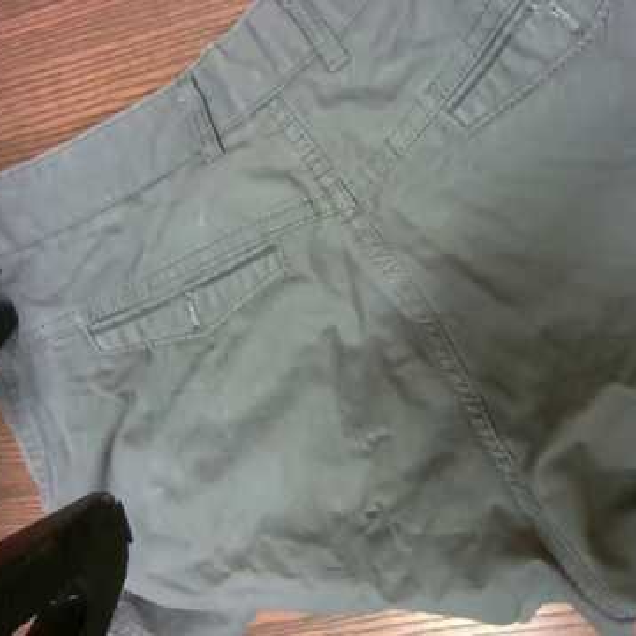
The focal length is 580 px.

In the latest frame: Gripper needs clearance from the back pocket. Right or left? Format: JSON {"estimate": "right"}
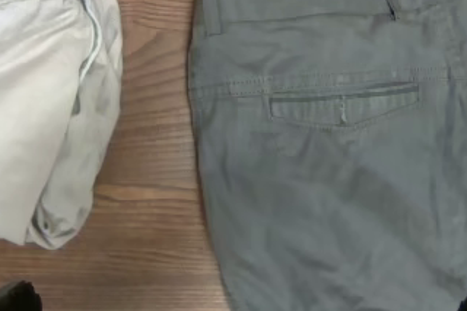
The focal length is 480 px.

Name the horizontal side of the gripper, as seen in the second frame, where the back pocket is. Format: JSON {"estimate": "right"}
